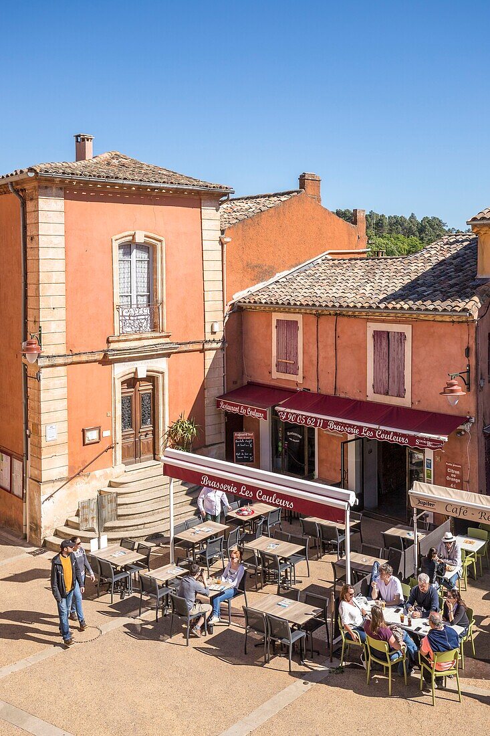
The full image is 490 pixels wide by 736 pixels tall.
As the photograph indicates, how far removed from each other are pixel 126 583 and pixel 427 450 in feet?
25.9

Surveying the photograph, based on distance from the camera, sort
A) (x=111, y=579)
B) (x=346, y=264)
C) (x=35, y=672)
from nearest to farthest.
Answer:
(x=35, y=672), (x=111, y=579), (x=346, y=264)

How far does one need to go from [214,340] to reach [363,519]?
21.5 feet

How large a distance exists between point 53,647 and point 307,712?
4857mm

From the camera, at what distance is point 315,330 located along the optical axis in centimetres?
2031

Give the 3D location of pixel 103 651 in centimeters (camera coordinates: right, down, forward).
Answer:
(-244, 488, 1278)

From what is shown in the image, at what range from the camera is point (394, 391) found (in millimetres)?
18797

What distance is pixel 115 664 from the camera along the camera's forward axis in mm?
12312

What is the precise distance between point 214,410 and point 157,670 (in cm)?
1040

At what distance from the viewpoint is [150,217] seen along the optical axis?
19.7 m

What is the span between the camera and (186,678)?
1175 centimetres

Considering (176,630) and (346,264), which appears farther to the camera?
(346,264)

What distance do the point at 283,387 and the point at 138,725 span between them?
473 inches

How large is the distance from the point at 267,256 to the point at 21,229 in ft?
25.8

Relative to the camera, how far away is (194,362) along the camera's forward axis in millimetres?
21188

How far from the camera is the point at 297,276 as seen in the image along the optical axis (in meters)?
23.0

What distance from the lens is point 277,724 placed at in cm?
1040

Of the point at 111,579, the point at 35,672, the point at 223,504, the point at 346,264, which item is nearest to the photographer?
the point at 35,672

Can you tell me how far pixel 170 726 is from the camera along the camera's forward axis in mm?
10508

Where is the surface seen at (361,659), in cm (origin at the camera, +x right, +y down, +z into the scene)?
(188, 468, 1192)

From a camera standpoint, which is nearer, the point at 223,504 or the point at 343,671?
the point at 343,671

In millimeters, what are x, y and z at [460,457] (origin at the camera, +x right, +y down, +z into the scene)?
(5129, 2136, 17625)

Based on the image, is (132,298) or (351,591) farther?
(132,298)
